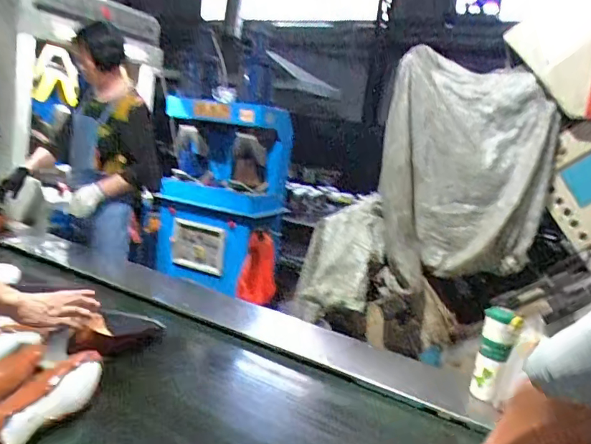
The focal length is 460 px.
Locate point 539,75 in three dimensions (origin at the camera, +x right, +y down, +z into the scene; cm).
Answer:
(76.4, -45.7, 145.3)

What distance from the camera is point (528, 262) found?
144.3 cm

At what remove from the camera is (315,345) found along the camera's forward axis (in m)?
1.440

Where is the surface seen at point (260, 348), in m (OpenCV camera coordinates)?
(-0.096, 0.349, 1.282)

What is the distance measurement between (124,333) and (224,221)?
1455 mm

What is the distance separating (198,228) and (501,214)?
5.515ft

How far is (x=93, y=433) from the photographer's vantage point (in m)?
0.846

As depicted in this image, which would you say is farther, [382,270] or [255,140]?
[255,140]

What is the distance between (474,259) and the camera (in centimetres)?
147.8

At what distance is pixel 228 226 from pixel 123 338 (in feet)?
4.933

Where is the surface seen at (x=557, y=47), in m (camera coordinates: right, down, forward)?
(0.795, -0.528, 1.410)

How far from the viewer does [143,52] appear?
2389 mm

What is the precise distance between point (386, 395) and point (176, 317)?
639 millimetres

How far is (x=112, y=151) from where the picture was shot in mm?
1990

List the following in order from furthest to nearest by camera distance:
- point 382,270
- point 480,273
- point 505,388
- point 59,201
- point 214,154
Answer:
1. point 214,154
2. point 59,201
3. point 382,270
4. point 480,273
5. point 505,388

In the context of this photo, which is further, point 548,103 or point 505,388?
point 548,103

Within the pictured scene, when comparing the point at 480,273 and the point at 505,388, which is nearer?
the point at 505,388

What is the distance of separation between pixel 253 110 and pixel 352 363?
144.2 centimetres

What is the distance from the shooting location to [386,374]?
1.348 metres

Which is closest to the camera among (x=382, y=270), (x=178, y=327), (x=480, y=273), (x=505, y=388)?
(x=505, y=388)

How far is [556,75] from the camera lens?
140.8cm

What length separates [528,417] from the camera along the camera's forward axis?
453 mm

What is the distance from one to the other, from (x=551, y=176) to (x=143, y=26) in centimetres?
186.0
